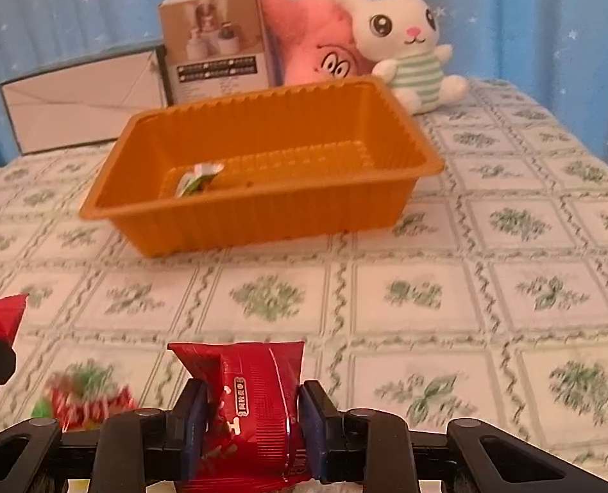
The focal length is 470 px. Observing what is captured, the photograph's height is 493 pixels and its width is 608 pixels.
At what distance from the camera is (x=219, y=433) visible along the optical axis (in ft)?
0.381

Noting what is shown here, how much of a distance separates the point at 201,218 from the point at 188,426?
10.53 inches

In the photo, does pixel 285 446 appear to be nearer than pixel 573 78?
Yes

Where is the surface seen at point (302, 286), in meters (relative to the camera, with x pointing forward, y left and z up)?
(0.336, 0.001, -0.028)

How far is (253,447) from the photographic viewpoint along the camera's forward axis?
0.376 ft

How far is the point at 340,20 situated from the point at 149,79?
0.266 m

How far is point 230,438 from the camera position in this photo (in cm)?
11.5

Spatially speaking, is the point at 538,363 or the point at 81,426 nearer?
the point at 81,426

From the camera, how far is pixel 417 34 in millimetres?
546

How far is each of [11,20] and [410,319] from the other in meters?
1.280

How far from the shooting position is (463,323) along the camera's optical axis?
290 mm

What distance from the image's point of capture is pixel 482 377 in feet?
0.828

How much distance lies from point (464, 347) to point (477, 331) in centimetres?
1.7

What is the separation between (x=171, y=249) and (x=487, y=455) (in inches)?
13.28

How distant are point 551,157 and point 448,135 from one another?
0.407 ft

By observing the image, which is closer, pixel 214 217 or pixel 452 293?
pixel 452 293

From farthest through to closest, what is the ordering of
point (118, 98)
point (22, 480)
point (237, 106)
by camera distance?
1. point (118, 98)
2. point (237, 106)
3. point (22, 480)

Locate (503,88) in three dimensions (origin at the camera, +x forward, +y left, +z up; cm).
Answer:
(68.9, -32.1, 25.2)

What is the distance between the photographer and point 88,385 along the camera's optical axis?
0.271m

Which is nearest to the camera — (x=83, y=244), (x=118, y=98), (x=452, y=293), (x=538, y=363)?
(x=538, y=363)

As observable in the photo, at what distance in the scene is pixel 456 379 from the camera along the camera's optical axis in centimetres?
25.4

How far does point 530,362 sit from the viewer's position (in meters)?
0.256

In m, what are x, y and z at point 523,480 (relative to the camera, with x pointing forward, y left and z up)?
(0.071, -0.040, -0.040)
